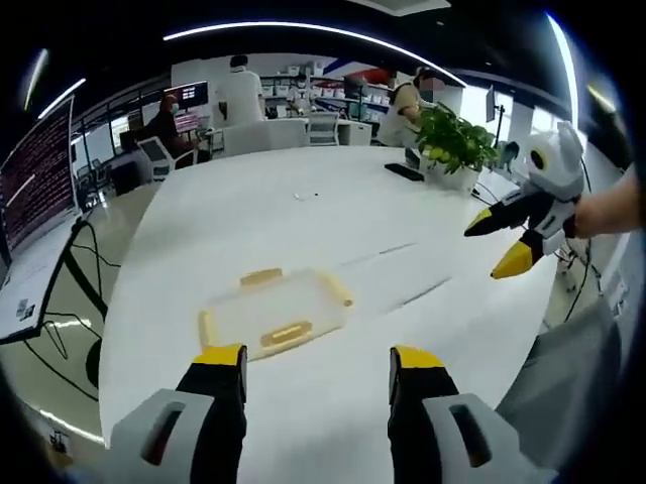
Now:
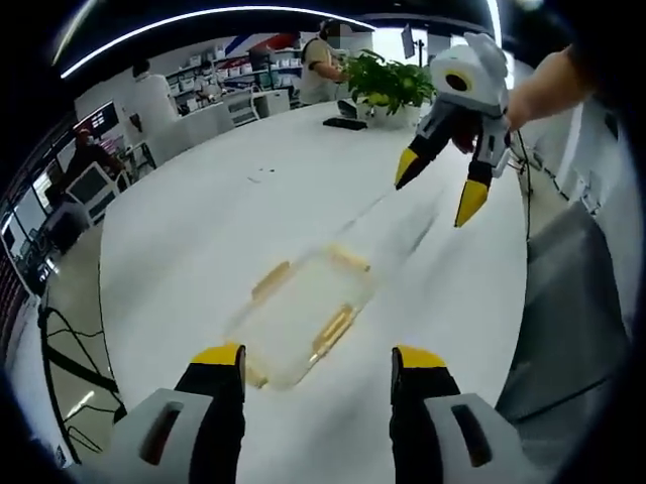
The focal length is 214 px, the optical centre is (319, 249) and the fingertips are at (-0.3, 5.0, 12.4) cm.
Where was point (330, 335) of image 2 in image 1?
[280, 339]
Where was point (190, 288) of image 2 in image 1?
[198, 262]
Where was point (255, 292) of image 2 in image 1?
[244, 282]
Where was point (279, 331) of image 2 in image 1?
[245, 320]
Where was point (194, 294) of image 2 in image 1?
[199, 267]
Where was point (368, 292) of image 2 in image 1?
[338, 323]
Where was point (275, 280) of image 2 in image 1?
[264, 280]
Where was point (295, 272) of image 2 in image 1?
[286, 282]
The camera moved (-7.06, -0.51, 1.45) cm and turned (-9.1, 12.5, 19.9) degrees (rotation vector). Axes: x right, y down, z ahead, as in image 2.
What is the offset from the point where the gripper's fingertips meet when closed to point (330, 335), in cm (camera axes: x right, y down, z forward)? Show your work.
Match in image 1: (280, 339)
Lens distortion: small
Without the rotation = (280, 339) rotated by (9.1, -12.5, -19.9) degrees = (262, 321)
Disparity in x = 262 - 330 = -68 px
Pixels from centre = 262 - 319 = -57 px
Depth = (focal length × move right - pixels from centre × move ahead) / disparity = (214 × (-7.06) - (-57) × 1.45) / (-68) = (-1510.84 - (-82.65)) / (-68) = -1428.19 / (-68) = 21.0 cm
Right of the camera ≈ 1.2 cm
Down from the camera ≈ 8.9 cm
From the fingertips = (right, down, depth) - fingertips = (1.2, 8.9, 21.0) - (-0.3, 5.0, 12.4) = (1.5, 3.9, 8.6) cm
Between the fingers? no
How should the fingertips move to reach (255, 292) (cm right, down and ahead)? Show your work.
Match in image 1: (244, 282)
Lens distortion: small
Without the rotation = (244, 282) rotated by (9.1, -12.5, -19.9) degrees = (201, 284)
Disparity in x = 201 - 255 = -54 px
Pixels from centre = 201 - 319 = -118 px
Depth = (focal length × move right - pixels from centre × move ahead) / disparity = (214 × (-7.06) - (-118) × 1.45) / (-54) = (-1510.84 - (-171.1)) / (-54) = -1339.74 / (-54) = 24.8 cm
Right of the camera ≈ -7.7 cm
Down from the camera ≈ 5.2 cm
From the fingertips = (right, down, depth) - fingertips = (-7.7, 5.2, 24.8) - (-0.3, 5.0, 12.4) = (-7.4, 0.2, 12.4) cm
Between the fingers? no
